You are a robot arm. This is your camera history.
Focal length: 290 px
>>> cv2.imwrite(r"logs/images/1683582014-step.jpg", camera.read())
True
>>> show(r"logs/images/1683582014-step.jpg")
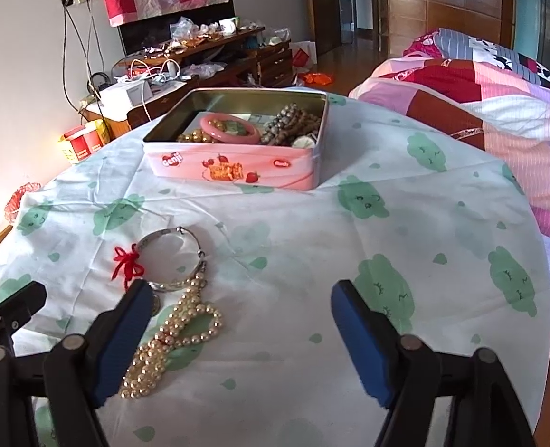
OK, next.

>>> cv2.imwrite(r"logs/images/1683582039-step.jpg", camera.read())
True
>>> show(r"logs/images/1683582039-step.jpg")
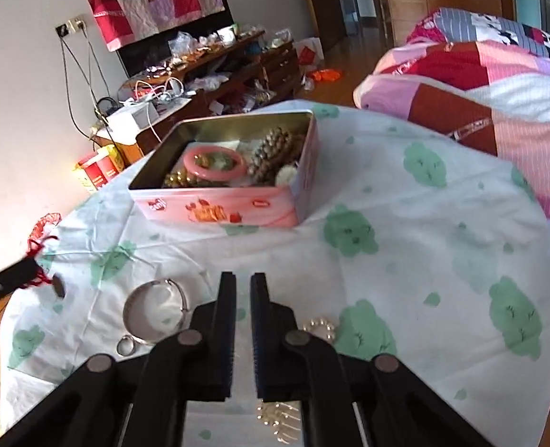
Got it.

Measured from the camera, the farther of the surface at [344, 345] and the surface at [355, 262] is the surface at [355, 262].
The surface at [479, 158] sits 10.0 inches from the camera.
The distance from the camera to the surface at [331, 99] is 74.0 inches.
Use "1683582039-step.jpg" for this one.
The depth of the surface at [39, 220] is 46.3 inches.
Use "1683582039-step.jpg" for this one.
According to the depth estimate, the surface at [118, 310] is 9.4 inches from the camera.
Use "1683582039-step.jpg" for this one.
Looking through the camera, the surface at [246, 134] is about 15.3 inches away.
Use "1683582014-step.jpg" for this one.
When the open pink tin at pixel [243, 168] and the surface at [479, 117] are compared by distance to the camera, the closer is the open pink tin at pixel [243, 168].
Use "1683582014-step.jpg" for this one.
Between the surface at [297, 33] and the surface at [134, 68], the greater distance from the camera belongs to the surface at [297, 33].
